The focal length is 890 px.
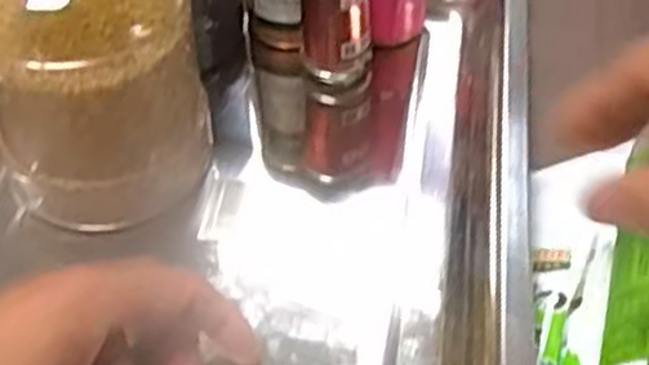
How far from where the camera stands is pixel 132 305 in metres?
0.33

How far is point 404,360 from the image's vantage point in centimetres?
38.7

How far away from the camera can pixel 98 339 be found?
32.4 cm

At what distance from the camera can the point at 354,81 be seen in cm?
52.1

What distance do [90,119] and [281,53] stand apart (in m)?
0.18

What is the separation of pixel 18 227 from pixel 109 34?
0.11 m

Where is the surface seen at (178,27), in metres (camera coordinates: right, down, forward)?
(-0.064, -0.068, 0.389)

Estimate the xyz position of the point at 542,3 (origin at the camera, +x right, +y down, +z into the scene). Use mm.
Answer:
(139, -114, 560)

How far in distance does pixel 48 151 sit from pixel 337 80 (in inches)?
6.97

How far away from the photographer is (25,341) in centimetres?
30.3

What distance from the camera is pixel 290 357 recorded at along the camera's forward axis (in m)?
0.39

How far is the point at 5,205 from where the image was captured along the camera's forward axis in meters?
0.45

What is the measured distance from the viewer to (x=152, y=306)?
1.115 ft

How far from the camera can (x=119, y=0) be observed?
402 millimetres

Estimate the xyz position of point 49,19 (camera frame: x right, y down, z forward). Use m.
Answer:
(-0.119, -0.071, 0.387)

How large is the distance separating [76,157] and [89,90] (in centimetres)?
4.4
